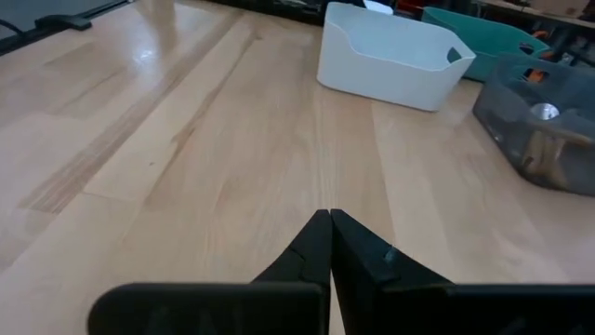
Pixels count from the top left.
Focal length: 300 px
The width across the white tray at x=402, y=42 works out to 18.4 centimeters.
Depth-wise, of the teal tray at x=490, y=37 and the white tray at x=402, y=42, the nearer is the white tray.
